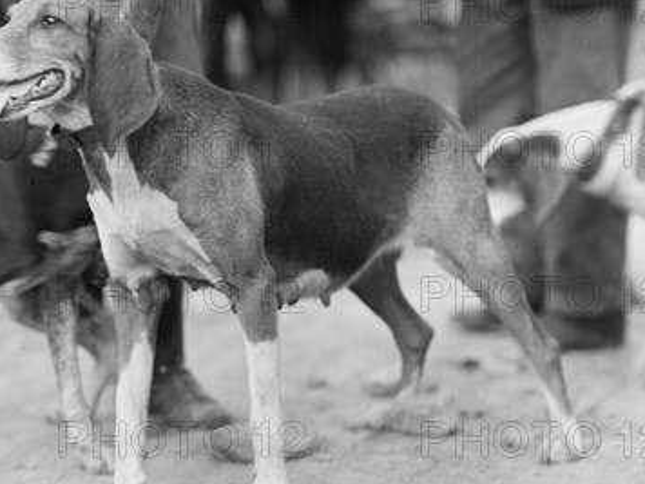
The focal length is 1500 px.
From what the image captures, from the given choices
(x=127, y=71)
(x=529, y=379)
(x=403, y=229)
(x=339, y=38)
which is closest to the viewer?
(x=127, y=71)

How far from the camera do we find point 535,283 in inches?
254

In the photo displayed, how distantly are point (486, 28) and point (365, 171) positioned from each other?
239cm

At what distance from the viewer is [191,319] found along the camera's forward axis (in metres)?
6.87

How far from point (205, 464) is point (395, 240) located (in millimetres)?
912

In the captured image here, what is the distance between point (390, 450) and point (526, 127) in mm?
1865

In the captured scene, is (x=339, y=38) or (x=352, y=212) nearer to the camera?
(x=352, y=212)

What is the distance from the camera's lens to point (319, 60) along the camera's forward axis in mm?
9582

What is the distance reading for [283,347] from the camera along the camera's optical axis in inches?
249

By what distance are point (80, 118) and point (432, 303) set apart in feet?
10.9

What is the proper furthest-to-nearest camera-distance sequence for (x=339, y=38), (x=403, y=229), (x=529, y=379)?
(x=339, y=38) > (x=529, y=379) > (x=403, y=229)

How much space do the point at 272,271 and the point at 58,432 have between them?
50.2 inches

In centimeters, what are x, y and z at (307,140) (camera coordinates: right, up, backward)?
(-4, 29, -430)

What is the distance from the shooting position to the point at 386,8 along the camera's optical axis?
950 centimetres

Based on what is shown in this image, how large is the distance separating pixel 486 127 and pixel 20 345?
2.26 meters

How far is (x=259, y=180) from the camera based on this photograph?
410 cm

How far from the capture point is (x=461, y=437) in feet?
16.2

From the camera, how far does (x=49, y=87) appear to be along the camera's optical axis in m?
3.75

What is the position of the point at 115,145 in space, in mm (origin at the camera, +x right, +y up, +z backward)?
(-534, 247, -3835)

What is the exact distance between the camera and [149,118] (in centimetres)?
385

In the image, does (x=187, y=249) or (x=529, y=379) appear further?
(x=529, y=379)

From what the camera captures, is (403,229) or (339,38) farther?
(339,38)

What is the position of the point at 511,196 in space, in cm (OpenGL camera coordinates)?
(78, 19, -621)
